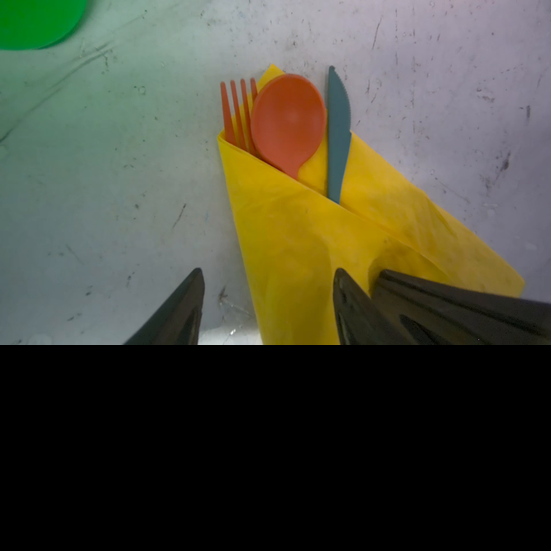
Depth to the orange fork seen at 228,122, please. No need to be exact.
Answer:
Somewhere near 11 centimeters.
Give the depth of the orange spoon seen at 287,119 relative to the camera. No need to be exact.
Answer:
The depth is 10 centimeters.
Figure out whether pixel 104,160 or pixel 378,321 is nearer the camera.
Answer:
The nearer one is pixel 378,321.
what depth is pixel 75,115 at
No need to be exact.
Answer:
Close to 10 centimeters.
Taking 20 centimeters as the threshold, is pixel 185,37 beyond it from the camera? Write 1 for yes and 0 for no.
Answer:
0
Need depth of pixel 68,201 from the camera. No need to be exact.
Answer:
The depth is 10 centimeters.
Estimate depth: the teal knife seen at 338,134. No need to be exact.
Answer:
The teal knife seen at 338,134 sits about 11 centimeters away.
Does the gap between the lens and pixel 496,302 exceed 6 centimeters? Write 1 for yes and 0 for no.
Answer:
1
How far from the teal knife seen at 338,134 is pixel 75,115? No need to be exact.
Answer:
Around 14 centimeters.
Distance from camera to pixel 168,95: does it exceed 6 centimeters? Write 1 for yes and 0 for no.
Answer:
1
